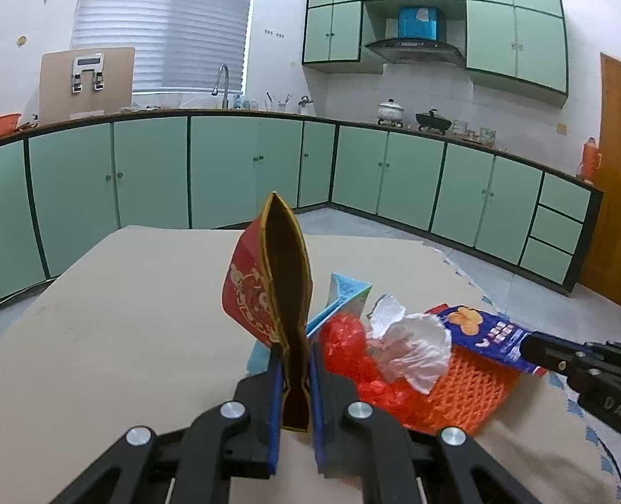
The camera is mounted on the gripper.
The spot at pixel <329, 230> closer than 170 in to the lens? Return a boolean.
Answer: True
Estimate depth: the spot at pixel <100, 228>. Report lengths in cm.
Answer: 125.1 cm.
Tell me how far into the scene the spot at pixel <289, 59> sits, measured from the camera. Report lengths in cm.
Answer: 247.2 cm.
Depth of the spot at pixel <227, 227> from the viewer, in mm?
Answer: 1901 mm.
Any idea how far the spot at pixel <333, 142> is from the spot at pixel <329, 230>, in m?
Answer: 0.866 m.
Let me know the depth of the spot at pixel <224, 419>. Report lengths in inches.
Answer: 2.7 in.
